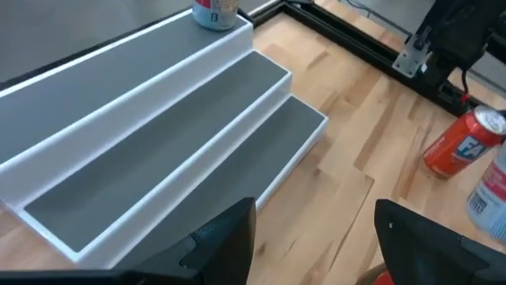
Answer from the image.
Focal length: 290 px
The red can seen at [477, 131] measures 2.5 inches across.
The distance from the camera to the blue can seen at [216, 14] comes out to 14.2 inches.
